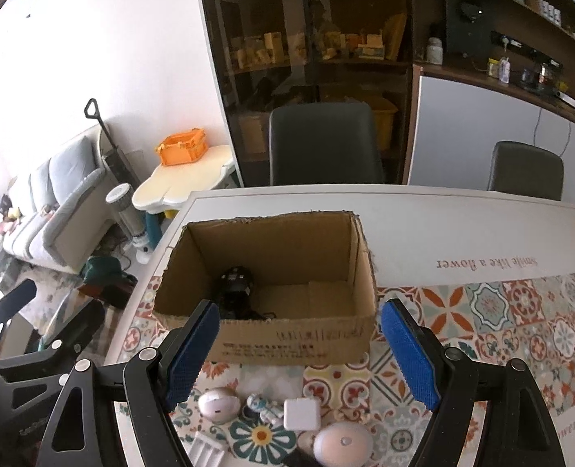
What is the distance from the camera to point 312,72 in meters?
0.915

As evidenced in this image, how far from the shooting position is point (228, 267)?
0.385 meters

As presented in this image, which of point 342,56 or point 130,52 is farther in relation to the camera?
point 130,52

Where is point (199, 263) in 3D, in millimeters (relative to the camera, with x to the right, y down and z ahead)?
(-133, 46, 364)

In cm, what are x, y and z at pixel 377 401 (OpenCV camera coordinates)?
(11.7, 22.3, 26.4)

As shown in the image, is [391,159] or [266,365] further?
[391,159]

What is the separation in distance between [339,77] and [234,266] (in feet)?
3.280

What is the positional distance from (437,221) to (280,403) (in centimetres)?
46.8

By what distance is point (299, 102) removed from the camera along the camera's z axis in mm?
1066

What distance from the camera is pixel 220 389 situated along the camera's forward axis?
0.284m

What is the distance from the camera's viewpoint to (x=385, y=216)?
0.513 meters

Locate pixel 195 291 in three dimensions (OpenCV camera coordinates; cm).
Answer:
(-13.3, 8.3, 33.8)

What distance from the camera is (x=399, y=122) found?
40.69 inches

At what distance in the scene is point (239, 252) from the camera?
1.186ft

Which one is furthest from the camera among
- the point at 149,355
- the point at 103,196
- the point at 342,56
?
the point at 103,196

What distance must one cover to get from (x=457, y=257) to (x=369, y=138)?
0.555 meters

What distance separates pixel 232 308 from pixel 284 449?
218 mm

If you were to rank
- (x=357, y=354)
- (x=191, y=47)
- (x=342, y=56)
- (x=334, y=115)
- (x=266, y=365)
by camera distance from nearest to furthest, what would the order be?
(x=357, y=354) → (x=266, y=365) → (x=334, y=115) → (x=342, y=56) → (x=191, y=47)

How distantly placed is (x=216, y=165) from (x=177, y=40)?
2.829 feet

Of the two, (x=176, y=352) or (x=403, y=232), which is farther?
(x=403, y=232)

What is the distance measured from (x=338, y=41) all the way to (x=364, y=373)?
1309 millimetres

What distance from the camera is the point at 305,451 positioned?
0.229 m

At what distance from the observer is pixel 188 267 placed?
12.96 inches
